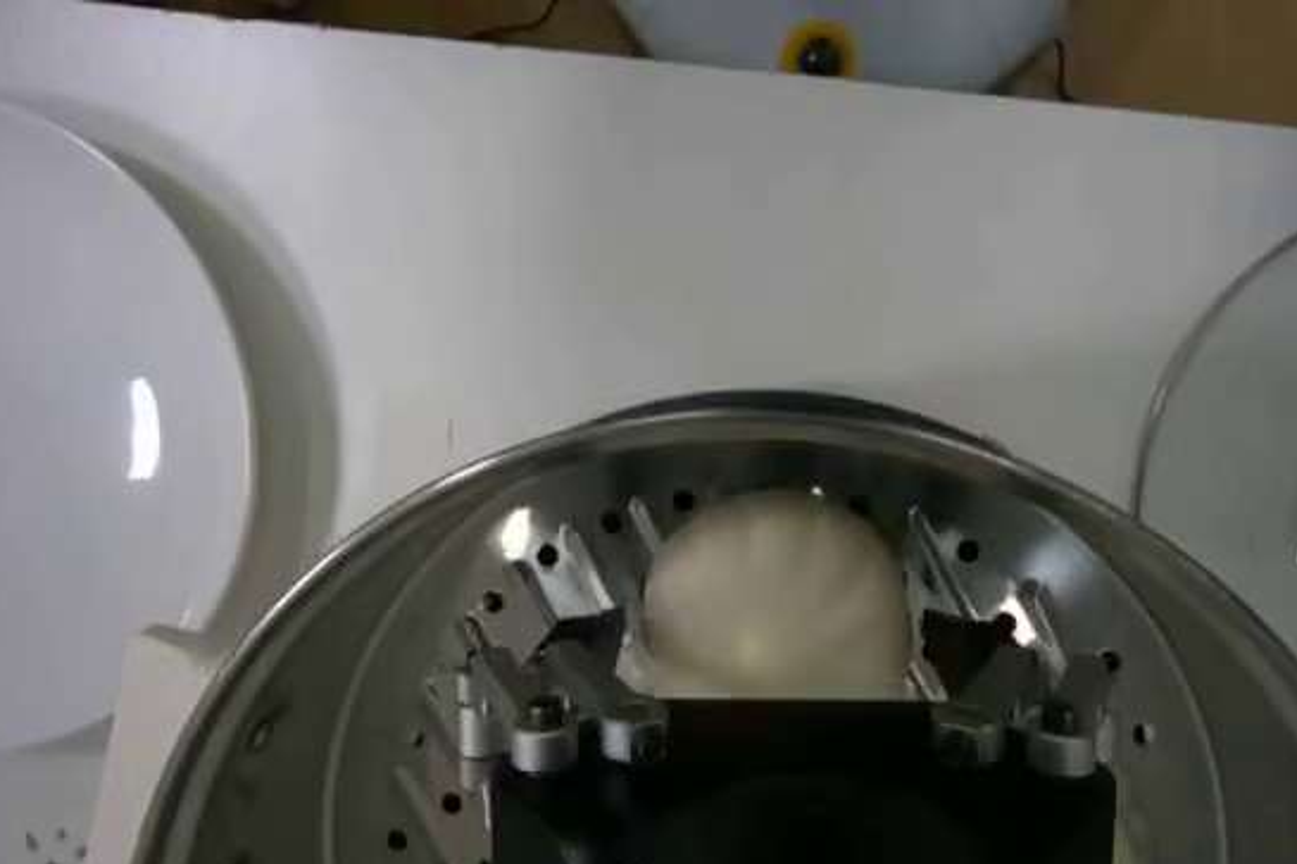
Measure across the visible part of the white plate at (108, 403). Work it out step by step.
Real size ≈ 26.5 cm
Edges: (110, 163), (110, 710)
Size in the image = 710 − 163 = 547 px
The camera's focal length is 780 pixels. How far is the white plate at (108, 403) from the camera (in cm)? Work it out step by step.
Distance = focal length × real size ÷ size in the image = 780 × 26.5 ÷ 547 = 37.8 cm
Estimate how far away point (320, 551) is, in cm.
39.6
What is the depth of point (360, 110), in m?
0.38
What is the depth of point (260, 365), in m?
0.39
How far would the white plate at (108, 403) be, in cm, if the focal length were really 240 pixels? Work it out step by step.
Distance = focal length × real size ÷ size in the image = 240 × 26.5 ÷ 547 = 11.6 cm
